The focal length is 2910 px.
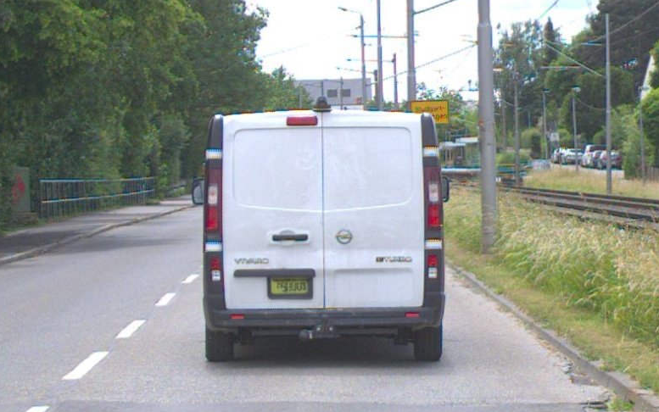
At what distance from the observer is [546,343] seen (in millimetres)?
24939

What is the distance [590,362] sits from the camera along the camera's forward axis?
893 inches

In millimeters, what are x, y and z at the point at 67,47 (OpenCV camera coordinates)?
(-5542, -3327, 61521)

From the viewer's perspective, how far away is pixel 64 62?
198 feet

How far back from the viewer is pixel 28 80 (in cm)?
5922

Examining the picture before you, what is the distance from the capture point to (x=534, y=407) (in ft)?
62.0

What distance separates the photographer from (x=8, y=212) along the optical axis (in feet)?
220

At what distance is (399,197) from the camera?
21257 mm

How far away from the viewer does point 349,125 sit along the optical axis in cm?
2131

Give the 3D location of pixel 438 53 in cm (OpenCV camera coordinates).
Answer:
(278, -386, 7397)

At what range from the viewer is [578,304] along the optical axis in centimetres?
2893

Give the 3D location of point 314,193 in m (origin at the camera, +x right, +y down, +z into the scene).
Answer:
(-0.11, -0.09, 21.25)

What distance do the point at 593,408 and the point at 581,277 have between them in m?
11.9

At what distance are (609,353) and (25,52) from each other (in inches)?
1404
